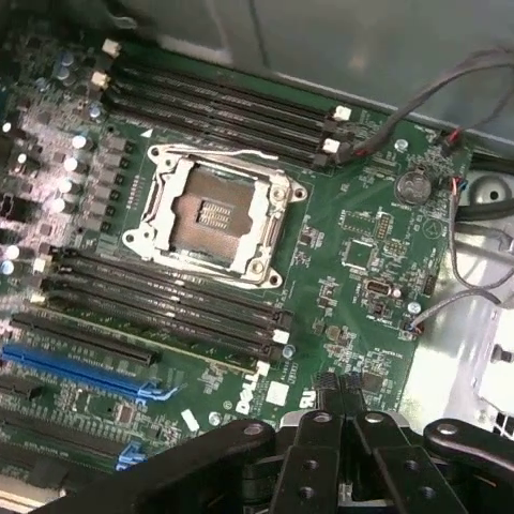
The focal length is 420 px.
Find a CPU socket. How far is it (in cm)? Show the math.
Location: (215, 206)
Edge pixels: (149, 195), (280, 233)
Size in the image = sqrt((280 - 149)^2 + (233 - 195)^2) = 136 px
True size ≈ 8.4 cm
Distance = focal length * true size / size in the image = 420 * 8.4 / 136 = 25.9 cm
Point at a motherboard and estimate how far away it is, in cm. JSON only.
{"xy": [184, 261], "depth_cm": 26.1}
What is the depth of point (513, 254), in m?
0.28
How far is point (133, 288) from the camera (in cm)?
26.0
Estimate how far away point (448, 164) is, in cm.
26.4
